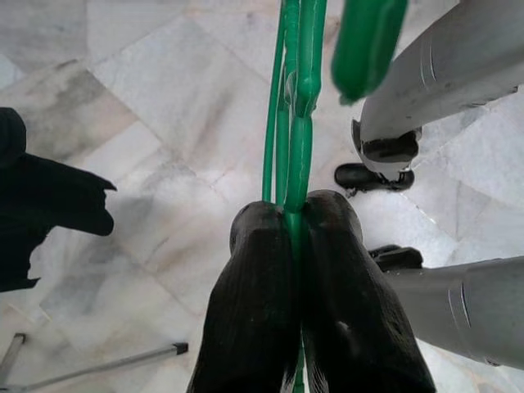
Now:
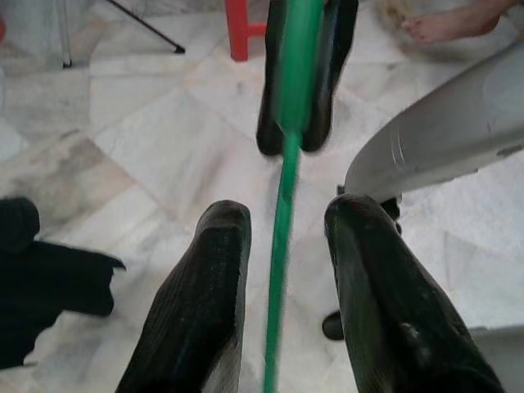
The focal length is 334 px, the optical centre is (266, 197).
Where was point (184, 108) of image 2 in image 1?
[190, 39]
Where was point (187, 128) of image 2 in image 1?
[192, 61]
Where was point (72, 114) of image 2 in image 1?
[68, 42]
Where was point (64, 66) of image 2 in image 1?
out of view
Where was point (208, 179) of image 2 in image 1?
[214, 118]
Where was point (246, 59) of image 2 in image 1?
out of view
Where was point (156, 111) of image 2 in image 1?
[159, 42]
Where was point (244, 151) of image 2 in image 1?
[253, 89]
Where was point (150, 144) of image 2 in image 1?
[153, 78]
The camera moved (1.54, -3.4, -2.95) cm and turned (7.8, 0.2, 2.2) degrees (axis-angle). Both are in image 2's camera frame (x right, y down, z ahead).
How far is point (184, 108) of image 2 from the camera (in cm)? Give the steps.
Same point in image 1: (190, 39)
Lens distortion: small
Corrected for the turn = (190, 39) rotated by (-7.8, -0.2, -2.2) degrees = (188, 94)
Shift in y = 94 - 108 = -14 px
Pixels from centre = 94 - 197 = -103 px
Depth = (focal length · move down - pixels from centre · move ahead) / shift = (334 · (-3.4) - (-103) · (-2.95)) / (-14) = (-1135.6 - 303.85) / (-14) = -1439.45 / (-14) = 102.8 cm
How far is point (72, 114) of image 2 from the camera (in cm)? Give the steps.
Same point in image 1: (68, 42)
Lens distortion: small
Corrected for the turn = (68, 42) rotated by (-7.8, -0.2, -2.2) degrees = (72, 101)
Shift in y = 101 - 114 = -13 px
Pixels from centre = 101 - 197 = -96 px
Depth = (focal length · move down - pixels from centre · move ahead) / shift = (334 · (-3.4) - (-96) · (-2.95)) / (-13) = (-1135.6 - 283.2) / (-13) = -1418.8 / (-13) = 109.1 cm
